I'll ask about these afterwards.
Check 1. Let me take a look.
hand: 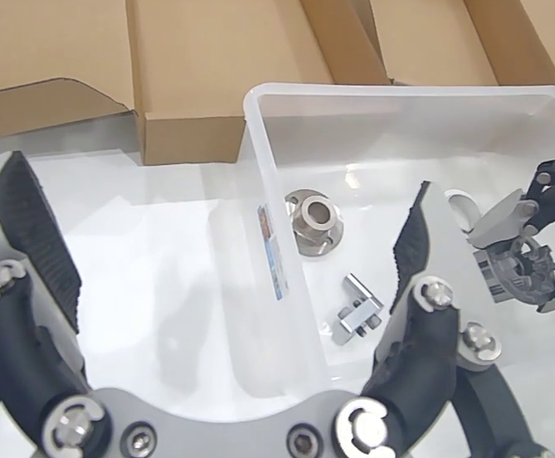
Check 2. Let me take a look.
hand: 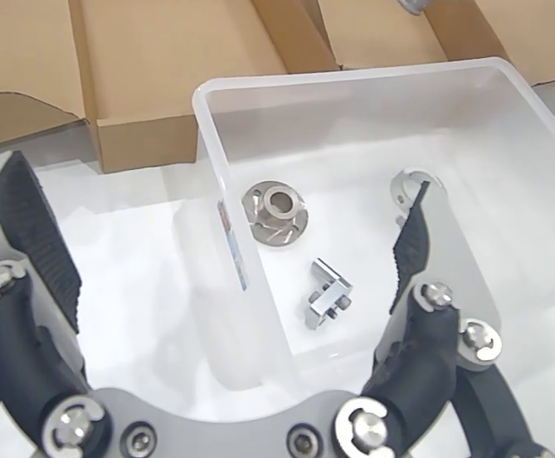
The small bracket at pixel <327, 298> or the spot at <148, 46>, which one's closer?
small bracket at pixel <327, 298>
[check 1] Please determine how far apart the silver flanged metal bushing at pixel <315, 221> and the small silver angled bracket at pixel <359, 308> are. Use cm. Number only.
7.2
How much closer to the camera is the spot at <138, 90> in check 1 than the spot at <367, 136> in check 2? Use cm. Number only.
8.4
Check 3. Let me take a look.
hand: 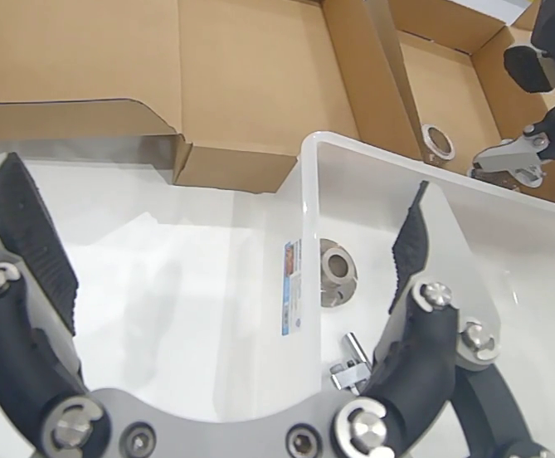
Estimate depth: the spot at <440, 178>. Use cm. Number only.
32.6
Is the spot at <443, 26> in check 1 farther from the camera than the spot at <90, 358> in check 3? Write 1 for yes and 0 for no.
1
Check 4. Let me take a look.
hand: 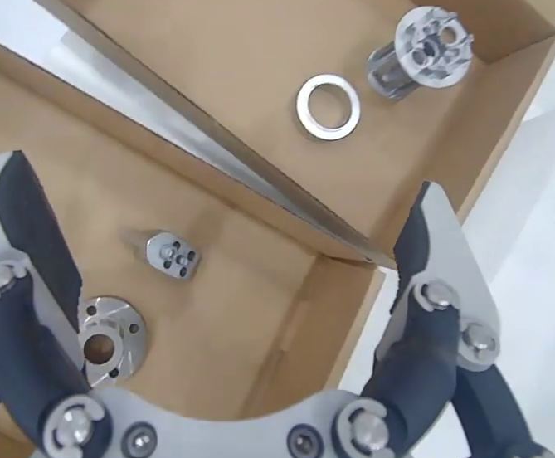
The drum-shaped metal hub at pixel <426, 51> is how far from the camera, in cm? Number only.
27.0
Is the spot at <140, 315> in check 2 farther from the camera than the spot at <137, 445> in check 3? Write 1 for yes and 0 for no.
1
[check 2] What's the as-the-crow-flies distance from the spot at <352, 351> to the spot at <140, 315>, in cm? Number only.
15.8
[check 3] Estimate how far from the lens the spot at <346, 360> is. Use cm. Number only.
34.1
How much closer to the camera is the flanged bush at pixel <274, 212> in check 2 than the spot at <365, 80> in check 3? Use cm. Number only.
10.0
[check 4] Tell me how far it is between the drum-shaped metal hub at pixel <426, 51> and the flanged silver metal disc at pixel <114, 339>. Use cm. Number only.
28.0
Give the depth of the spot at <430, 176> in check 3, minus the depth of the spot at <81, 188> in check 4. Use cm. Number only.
8.6
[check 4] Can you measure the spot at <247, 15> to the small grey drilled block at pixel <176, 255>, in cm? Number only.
17.9
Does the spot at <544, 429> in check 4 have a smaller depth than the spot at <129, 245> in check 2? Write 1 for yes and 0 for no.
0
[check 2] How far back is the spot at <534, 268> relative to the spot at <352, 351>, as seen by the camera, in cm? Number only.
7.9
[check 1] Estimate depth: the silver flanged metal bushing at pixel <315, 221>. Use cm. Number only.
33.5
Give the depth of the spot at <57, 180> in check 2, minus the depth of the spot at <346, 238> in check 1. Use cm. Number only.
-5.6
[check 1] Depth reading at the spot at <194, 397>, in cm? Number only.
27.5
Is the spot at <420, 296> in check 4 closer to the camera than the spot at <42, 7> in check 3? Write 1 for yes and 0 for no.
1
